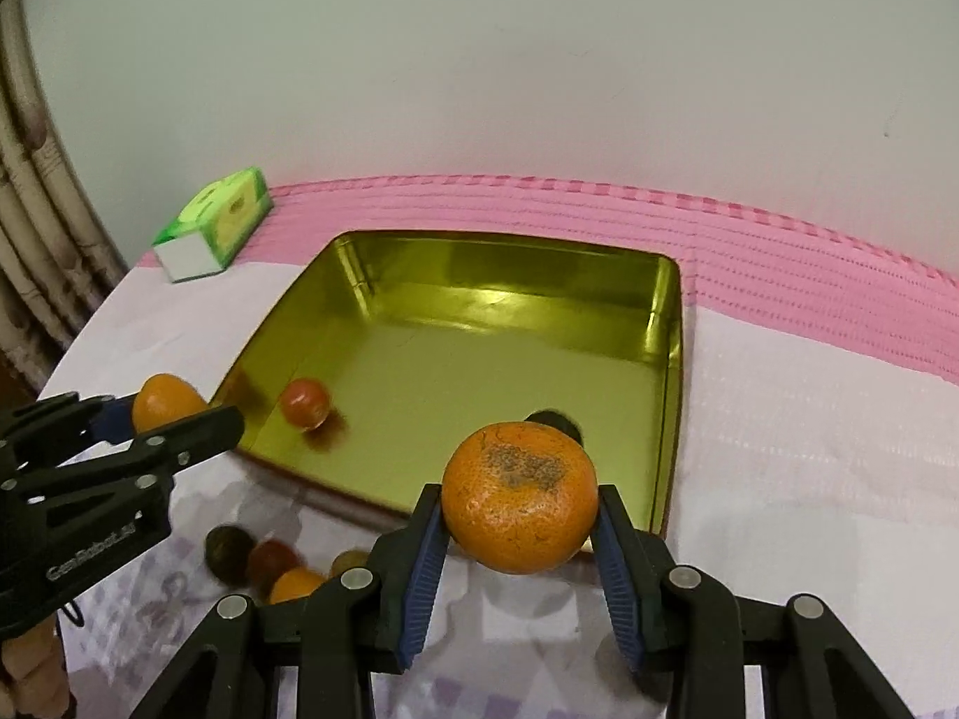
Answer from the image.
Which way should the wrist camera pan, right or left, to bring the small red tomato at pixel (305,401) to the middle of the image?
left

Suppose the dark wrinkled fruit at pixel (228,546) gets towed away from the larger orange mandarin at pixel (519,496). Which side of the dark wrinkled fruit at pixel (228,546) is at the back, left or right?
right

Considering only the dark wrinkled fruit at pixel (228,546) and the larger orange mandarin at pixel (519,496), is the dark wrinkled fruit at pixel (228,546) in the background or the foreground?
the background

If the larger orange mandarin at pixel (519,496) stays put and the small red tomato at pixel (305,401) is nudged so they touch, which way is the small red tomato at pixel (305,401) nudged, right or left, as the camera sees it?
right

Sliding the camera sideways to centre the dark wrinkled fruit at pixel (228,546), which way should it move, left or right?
left

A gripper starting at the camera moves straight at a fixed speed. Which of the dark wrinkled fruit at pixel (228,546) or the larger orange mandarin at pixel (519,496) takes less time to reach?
the larger orange mandarin

